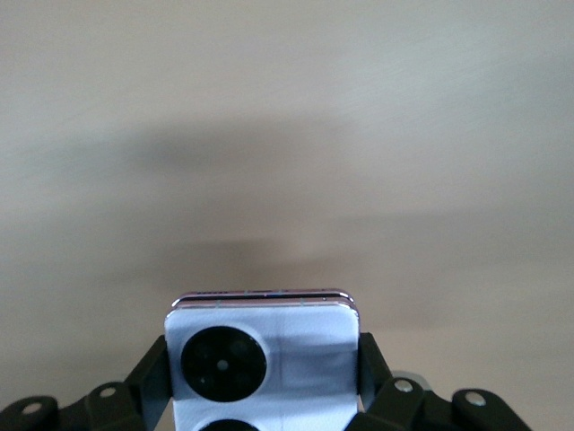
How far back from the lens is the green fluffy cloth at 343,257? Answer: Green fluffy cloth not visible
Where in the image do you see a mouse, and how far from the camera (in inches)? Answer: No mouse in view
Point to a phone, then give the depth in inches. Answer: 262,355, 5.1 inches
What depth would a depth sensor at the camera report for the point at 473,342? Answer: 10.2 inches
How far away does the point at 406,188 sit from the point where this was shot? Answer: 9.0 inches
